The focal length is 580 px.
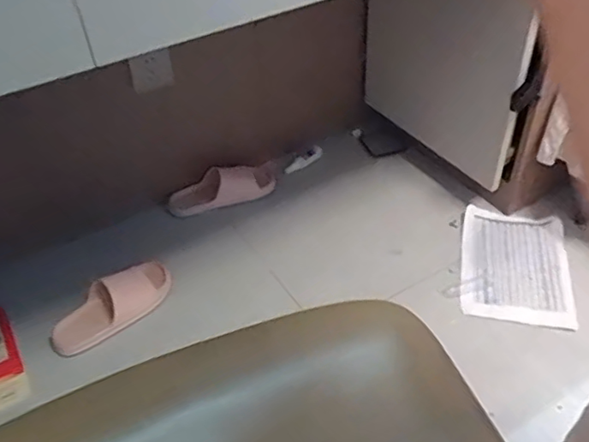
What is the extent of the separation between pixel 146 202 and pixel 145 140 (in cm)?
19.9

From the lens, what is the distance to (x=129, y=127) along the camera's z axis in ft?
3.676

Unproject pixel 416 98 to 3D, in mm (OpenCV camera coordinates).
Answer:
(332, -334, 1578)

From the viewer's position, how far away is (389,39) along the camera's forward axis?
4.633 ft

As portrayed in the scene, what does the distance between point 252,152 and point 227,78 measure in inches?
11.20

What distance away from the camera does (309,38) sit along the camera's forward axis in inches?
49.12

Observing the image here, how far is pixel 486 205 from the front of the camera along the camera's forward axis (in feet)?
4.324

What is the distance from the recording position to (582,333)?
1.052m

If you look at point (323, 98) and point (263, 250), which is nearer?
point (263, 250)

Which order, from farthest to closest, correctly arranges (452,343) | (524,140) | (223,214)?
(223,214) → (524,140) → (452,343)

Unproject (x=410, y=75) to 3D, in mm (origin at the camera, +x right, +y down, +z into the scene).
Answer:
(305, -382, 1524)

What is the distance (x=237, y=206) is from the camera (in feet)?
4.469

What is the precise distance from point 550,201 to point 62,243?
109.1 cm

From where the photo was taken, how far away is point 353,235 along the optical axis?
4.250 ft

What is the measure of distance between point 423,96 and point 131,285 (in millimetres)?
927

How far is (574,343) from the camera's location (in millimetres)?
1042

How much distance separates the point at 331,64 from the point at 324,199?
315 mm

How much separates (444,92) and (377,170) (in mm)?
336

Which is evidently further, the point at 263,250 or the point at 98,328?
the point at 263,250

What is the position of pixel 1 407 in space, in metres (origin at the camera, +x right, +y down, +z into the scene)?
(-0.518, 0.329, 1.025)

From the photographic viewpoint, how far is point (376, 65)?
56.97 inches

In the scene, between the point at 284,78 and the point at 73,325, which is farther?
the point at 284,78

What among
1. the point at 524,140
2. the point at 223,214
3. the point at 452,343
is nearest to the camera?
the point at 452,343
